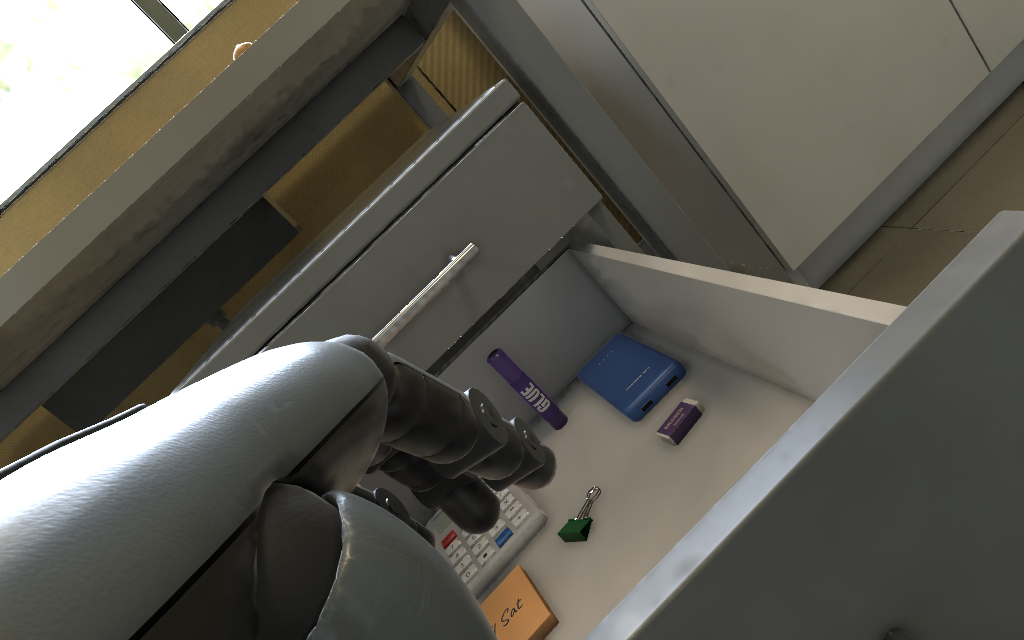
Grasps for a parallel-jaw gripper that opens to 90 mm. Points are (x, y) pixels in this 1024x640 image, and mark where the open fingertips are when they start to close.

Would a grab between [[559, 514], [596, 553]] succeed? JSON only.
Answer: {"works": true}

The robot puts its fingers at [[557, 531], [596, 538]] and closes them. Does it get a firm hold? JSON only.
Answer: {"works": true}

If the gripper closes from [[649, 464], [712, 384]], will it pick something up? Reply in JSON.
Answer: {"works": false, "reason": "blocked"}

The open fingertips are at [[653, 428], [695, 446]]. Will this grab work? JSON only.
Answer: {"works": true}

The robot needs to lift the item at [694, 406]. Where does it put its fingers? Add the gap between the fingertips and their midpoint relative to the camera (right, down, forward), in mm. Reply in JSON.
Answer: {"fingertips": [[669, 408], [700, 441]], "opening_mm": 65, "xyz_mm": [139, 84, 549]}

